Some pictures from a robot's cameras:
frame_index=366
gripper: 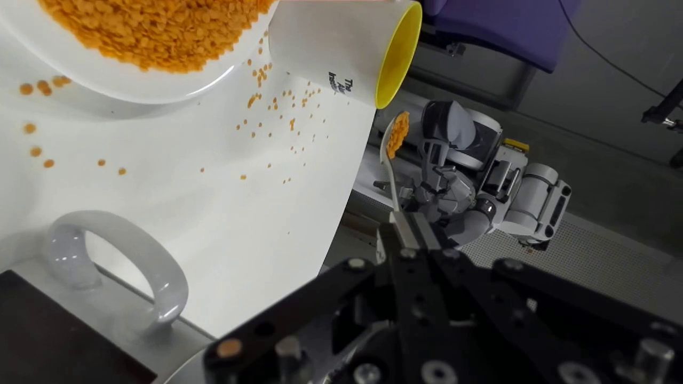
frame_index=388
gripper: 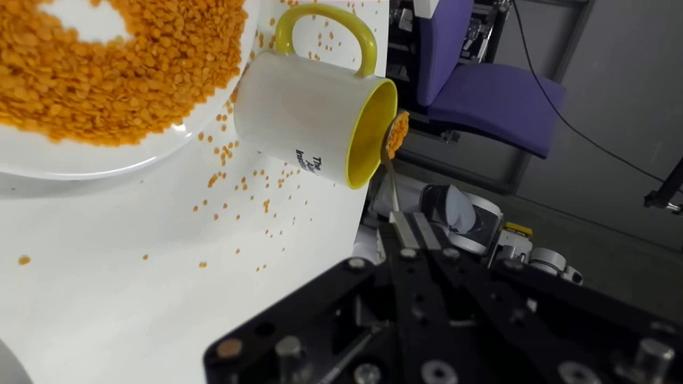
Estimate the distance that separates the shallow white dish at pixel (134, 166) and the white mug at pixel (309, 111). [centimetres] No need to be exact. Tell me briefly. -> Roughly 11 cm.
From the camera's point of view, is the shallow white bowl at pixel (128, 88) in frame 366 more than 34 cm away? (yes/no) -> no
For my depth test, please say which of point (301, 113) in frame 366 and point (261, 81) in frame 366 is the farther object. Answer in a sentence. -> Point (301, 113) in frame 366 is further.
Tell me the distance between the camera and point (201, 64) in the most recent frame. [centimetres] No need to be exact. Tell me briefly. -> Estimated at 20 cm.
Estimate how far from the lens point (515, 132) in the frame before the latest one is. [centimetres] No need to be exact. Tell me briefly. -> 242 cm, roughly.
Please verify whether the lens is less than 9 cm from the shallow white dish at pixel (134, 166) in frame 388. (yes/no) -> no
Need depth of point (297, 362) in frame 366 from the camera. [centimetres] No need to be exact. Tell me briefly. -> Depth: 9 cm.
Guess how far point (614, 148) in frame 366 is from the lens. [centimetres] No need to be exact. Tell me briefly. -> Roughly 229 cm from the viewpoint.
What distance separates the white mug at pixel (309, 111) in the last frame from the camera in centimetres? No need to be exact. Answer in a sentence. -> The depth is 24 cm.
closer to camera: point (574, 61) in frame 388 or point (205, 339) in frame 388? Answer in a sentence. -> The closer one is point (205, 339) in frame 388.
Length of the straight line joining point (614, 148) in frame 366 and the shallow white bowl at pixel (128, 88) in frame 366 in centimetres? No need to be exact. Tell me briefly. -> About 281 cm.
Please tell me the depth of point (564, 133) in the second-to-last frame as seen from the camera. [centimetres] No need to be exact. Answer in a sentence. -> It's roughly 236 cm from the lens.
